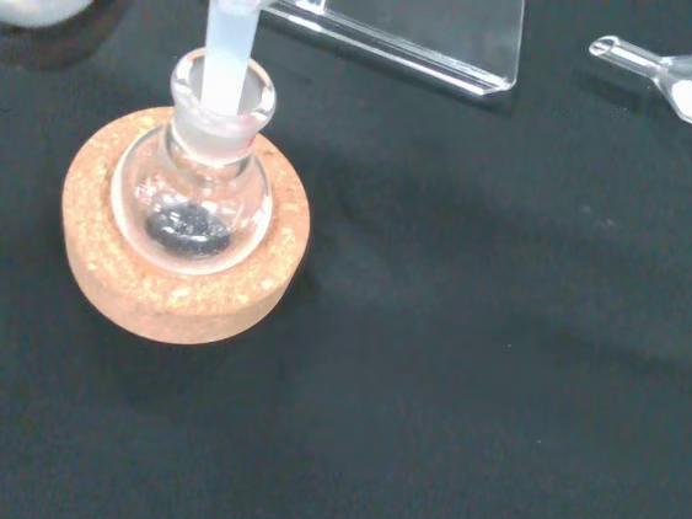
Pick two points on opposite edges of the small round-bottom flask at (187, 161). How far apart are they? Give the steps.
Real span ~ 4.3 cm
Endpoints: (121, 159), (261, 164)
Span in pixels = sqrt((261 - 121)**2 + (164 - 159)**2) = 140 px
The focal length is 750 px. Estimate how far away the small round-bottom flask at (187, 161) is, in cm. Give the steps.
Distance = focal length * real span / span in pixels = 750 * 4.3 / 140 = 23.0 cm
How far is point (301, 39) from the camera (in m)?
0.329
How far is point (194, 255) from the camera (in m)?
0.238
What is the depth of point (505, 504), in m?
0.274
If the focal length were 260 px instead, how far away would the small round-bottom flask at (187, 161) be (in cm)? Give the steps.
Distance = focal length * real span / span in pixels = 260 * 4.3 / 140 = 8.0 cm
